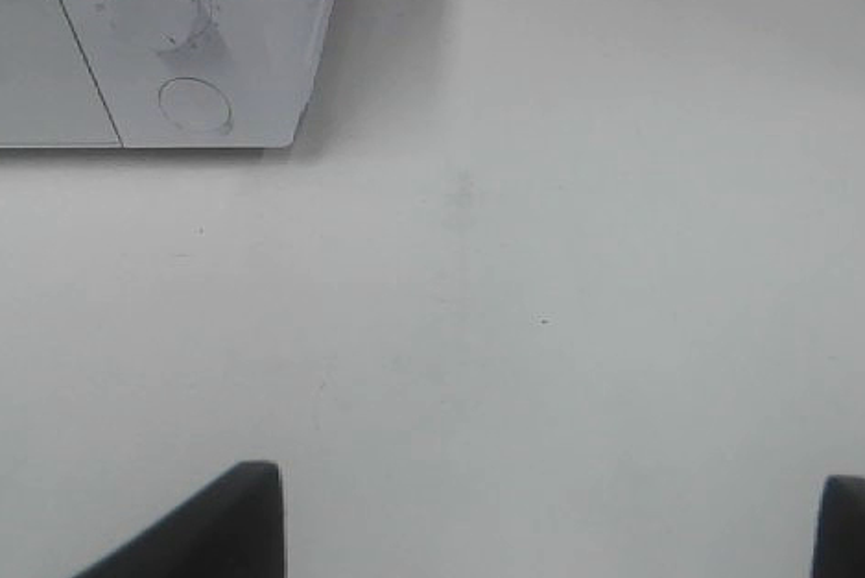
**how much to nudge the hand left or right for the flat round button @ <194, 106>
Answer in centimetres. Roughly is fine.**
Maybe 18 centimetres left.

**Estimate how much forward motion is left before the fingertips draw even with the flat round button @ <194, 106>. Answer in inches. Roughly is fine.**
About 15 inches.

